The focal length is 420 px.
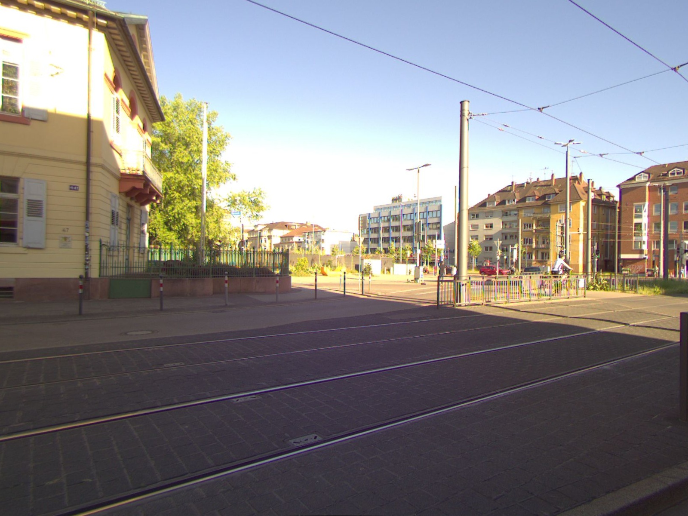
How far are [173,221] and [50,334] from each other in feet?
162

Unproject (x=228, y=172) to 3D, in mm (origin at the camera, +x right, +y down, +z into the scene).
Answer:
(-16740, -11963, 61437)

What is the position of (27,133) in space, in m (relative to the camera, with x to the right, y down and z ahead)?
(-9.66, -3.64, 12.83)

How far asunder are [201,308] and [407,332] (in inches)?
261

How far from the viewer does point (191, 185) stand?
182ft

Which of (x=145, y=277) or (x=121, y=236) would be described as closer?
(x=145, y=277)

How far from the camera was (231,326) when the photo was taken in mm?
8867

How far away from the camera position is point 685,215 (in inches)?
2961

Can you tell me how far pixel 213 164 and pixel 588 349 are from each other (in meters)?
50.1

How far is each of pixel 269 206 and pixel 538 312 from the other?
53.1 meters

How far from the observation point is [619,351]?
679 centimetres

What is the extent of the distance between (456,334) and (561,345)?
170 cm

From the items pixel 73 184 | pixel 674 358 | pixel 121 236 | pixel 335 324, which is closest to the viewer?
pixel 674 358

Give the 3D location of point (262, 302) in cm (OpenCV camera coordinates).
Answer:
(-269, 141, 1378)

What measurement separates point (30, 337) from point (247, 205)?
5468 centimetres

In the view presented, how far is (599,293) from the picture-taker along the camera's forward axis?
741 inches

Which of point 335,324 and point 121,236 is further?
point 121,236

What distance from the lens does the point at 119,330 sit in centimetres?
821

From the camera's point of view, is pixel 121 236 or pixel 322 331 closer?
pixel 322 331

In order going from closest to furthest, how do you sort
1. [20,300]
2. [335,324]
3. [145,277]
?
[335,324] < [20,300] < [145,277]

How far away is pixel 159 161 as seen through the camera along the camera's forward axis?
53621 millimetres

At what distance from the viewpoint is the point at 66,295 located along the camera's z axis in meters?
13.4

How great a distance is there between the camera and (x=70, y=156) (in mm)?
13386
